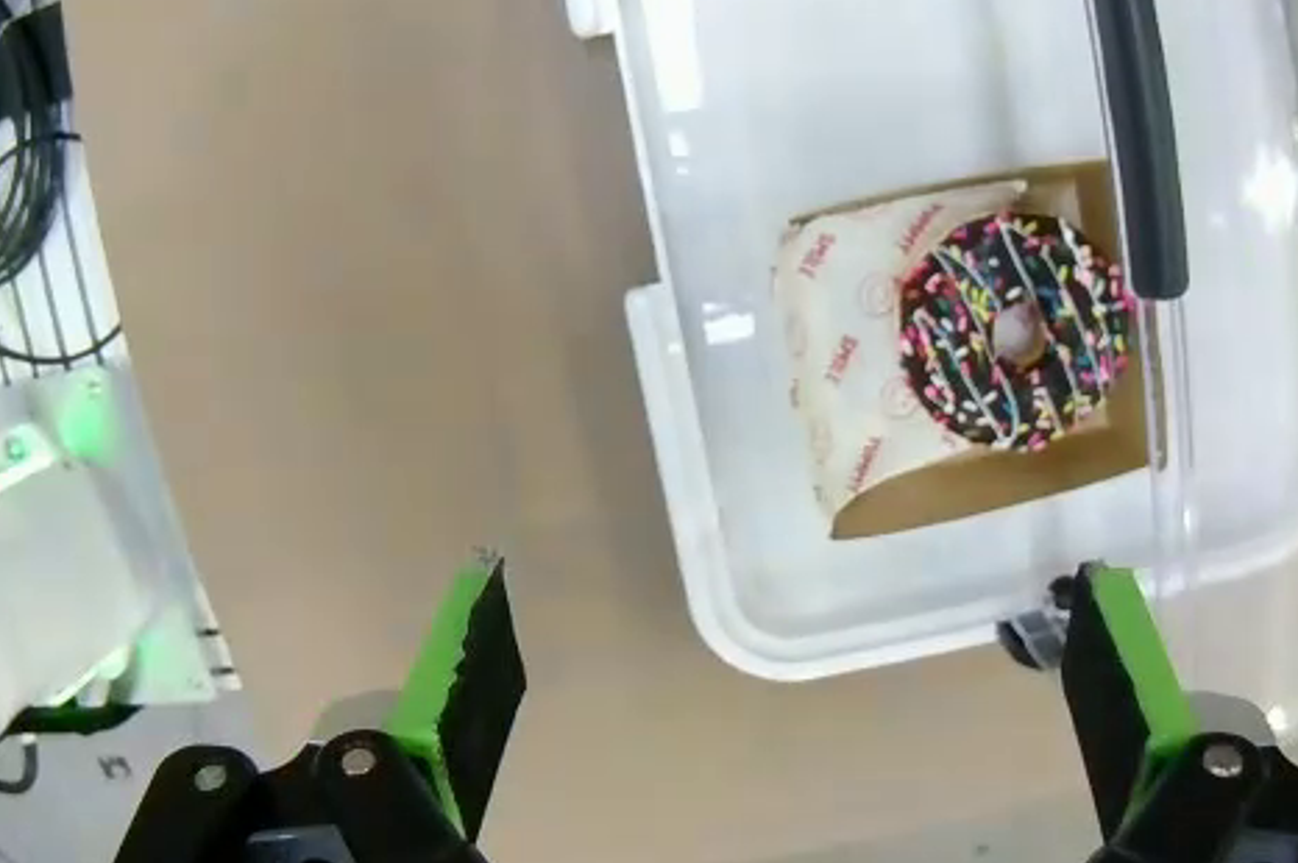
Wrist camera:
How far from the camera would you say the sprinkled donut at (1012, 268) is?
=> 36.8 centimetres
how wide would u say the sprinkled donut at (1012, 268) is
=> 8.9 centimetres
please estimate depth for the brown paper box at (976, 483)
=> 40.2 centimetres
